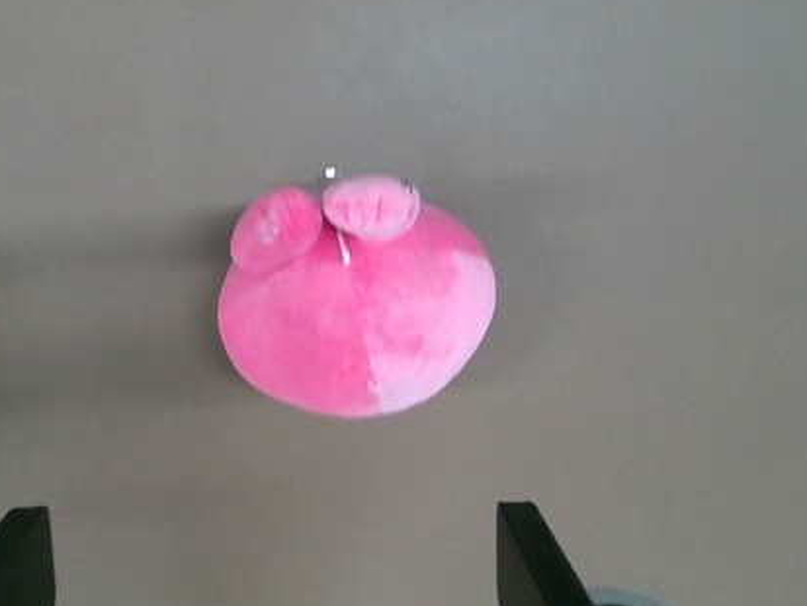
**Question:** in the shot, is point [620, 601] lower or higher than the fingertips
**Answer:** lower

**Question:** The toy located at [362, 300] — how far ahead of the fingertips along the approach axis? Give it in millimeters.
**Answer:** ~288 mm

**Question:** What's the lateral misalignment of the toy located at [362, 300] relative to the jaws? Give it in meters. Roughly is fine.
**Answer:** right: 0.04 m

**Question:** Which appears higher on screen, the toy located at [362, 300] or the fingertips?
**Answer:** the toy located at [362, 300]

